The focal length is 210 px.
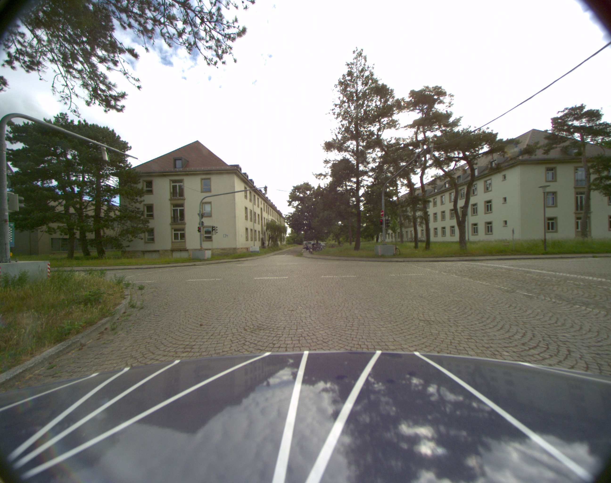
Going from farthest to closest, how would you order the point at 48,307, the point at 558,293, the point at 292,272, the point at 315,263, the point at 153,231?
the point at 153,231
the point at 315,263
the point at 292,272
the point at 558,293
the point at 48,307

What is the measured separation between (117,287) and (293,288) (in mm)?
6233

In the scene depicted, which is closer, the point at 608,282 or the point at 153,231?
the point at 608,282

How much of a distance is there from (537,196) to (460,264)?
1125 inches

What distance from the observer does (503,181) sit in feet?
107

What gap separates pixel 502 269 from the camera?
10.9 meters

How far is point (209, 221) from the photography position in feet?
100

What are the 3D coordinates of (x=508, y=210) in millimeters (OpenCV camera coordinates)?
(29991, -4972, 31929)

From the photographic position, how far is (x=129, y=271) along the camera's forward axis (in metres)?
15.9

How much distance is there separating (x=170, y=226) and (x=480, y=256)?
36148mm

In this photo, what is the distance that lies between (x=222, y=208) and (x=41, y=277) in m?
24.0

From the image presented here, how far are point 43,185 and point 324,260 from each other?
34746mm

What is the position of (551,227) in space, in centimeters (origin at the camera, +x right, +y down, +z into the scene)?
(3685, -238, 3223)

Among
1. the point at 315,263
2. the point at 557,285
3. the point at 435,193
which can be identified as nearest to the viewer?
the point at 557,285

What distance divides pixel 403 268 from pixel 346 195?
475 inches

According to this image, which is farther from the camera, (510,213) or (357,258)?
(510,213)

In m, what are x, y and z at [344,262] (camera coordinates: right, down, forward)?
(2.90, 1.42, 16.47)

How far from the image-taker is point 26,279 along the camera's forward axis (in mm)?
6745

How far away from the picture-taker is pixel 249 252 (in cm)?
2982

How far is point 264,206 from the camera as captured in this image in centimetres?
4962

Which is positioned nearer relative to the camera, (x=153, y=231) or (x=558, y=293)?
(x=558, y=293)

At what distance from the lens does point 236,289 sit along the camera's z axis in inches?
317

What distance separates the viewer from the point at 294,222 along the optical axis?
128ft
